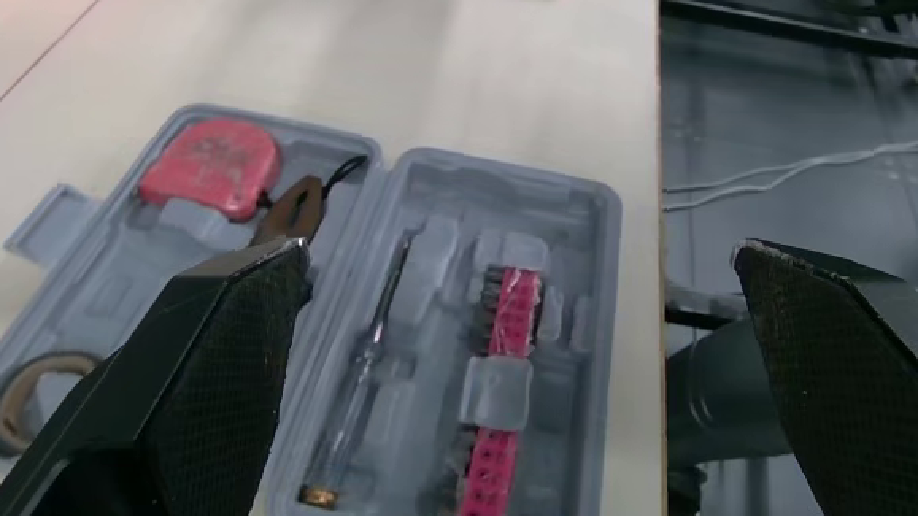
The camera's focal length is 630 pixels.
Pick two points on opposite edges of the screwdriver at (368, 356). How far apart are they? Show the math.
Physical size: about 12.5 cm
Edge pixels: (315, 505), (412, 236)
Size in the image = sqrt((412 - 315)^2 + (505 - 236)^2) = 286 px
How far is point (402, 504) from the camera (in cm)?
23.8
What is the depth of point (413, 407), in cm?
26.1
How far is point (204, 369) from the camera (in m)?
0.065
